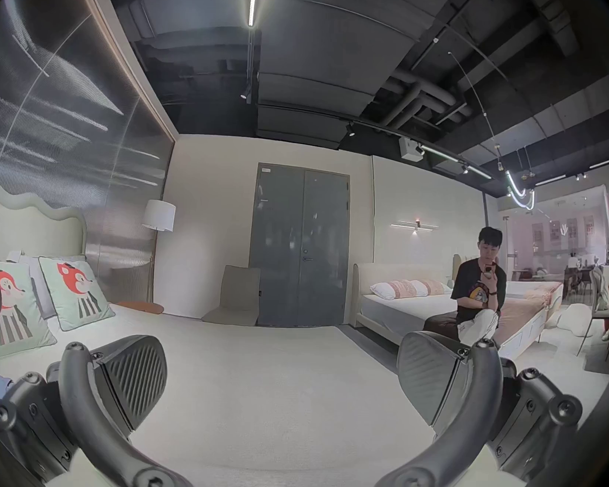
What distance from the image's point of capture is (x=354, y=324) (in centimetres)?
287.0

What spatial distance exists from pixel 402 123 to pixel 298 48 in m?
2.558

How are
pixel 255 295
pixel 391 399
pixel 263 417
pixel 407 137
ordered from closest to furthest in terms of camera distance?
1. pixel 263 417
2. pixel 391 399
3. pixel 255 295
4. pixel 407 137

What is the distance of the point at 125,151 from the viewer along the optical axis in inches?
57.71

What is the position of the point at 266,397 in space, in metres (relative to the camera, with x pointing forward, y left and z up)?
(0.553, 0.111, -0.497)

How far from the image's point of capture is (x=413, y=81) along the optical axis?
7.321 feet

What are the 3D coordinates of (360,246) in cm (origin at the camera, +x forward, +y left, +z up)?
(316.8, -86.0, -5.3)

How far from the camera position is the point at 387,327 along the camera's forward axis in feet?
7.023

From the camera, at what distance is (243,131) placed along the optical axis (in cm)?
287.2

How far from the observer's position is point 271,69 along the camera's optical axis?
1600 mm

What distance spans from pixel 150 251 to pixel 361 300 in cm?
296.4

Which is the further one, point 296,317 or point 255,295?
point 296,317

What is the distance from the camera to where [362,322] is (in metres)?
2.671

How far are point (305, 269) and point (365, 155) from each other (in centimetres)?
218.4

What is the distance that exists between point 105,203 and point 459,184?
19.811 feet

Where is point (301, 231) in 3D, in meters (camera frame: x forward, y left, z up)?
(2.976, 0.046, 0.175)

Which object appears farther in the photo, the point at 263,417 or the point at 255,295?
the point at 255,295

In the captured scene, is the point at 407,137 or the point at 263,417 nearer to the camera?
the point at 263,417

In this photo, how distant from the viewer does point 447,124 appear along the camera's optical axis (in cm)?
313.4

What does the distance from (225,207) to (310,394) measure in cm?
262.8

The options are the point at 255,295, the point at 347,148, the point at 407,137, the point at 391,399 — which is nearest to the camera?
the point at 391,399

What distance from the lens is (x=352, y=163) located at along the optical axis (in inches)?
127.79

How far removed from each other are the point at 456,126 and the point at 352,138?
2.193 meters
